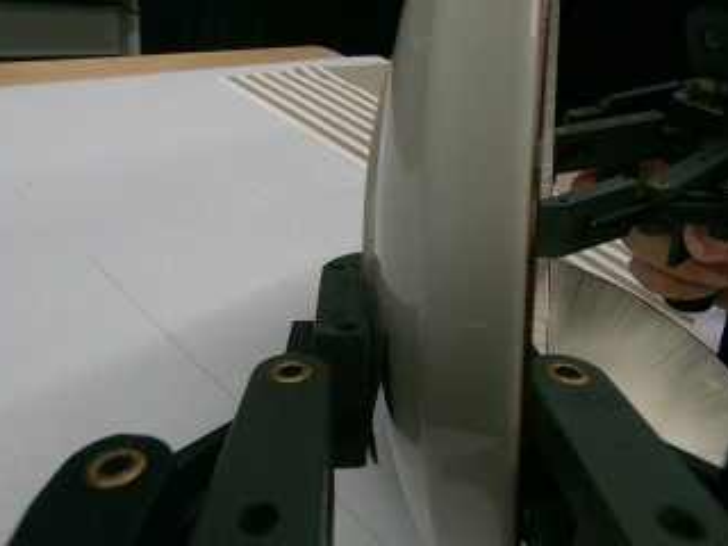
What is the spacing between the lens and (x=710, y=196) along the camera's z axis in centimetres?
17.7

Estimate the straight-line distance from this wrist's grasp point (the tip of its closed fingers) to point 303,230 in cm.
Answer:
21.0

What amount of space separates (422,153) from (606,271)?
346 millimetres

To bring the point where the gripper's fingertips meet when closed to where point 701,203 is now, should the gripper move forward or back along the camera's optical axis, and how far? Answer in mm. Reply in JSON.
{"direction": "forward", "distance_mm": 63}

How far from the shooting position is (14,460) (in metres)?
0.17

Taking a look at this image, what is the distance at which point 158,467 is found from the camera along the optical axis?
6.0 cm

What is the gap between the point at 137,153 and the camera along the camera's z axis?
33.5cm

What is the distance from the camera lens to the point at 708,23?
0.20 meters

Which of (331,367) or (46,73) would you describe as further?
(46,73)

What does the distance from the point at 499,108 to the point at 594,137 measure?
0.594 feet

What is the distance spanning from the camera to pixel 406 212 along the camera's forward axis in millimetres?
73

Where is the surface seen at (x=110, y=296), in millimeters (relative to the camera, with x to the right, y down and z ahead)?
(-122, 11, 232)

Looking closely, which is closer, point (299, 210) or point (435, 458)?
point (435, 458)

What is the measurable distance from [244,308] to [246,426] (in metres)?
0.19

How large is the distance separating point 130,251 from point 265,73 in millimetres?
320

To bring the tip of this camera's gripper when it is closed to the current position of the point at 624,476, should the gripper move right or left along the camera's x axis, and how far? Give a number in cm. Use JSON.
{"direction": "right", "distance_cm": 2.2}

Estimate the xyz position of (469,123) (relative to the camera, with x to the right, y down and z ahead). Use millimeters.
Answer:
(13, -19, 63)

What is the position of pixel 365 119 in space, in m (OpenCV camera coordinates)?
(0.001, -0.151, 0.483)

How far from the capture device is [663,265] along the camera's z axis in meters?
0.24

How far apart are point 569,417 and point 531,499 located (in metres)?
0.01

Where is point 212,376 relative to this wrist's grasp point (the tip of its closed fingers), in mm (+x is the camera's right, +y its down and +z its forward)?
(-73, 39, 100)

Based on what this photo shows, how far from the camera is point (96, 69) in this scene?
0.44 m

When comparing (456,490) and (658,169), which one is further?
(658,169)

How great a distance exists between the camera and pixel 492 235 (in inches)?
2.51

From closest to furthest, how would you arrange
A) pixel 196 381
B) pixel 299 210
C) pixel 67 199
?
pixel 196 381 < pixel 67 199 < pixel 299 210

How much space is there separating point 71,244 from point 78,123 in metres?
0.14

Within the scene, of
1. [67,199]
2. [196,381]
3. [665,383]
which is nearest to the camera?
[196,381]
